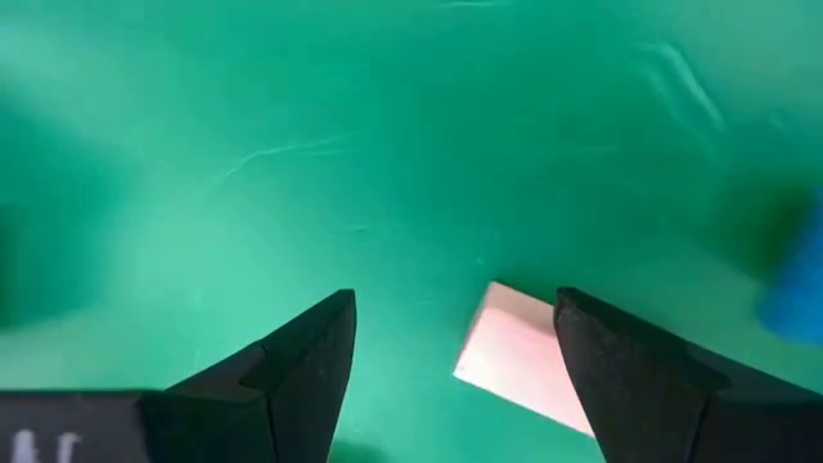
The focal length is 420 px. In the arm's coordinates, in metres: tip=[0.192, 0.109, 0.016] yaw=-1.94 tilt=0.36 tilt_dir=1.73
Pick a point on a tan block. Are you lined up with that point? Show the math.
Tan block: pixel (525, 355)
Where the gripper would land: (471, 258)
Error right in the picture ≈ 0.020 m
Error up in the picture ≈ -0.019 m
Picture right, in the arm's axes = (cos(yaw), sin(yaw)) = (cos(-1.94), sin(-1.94)) = (-0.361, -0.933)
Picture up, in the arm's axes = (-sin(yaw), cos(yaw)) = (0.933, -0.361)
Move = error right × picture right + error up × picture up = 0.020 × (-0.361, -0.933) + (-0.019) × (0.933, -0.361) = (-0.025, -0.012) m
New position = tip + move = (0.192, 0.109) + (-0.025, -0.012) = (0.167, 0.097) m
Distance to move = √((-0.025)² + (-0.012)²) = 0.028 m
Lined up (within 0.02 m)? 0.028 ≥ 0.02, so no
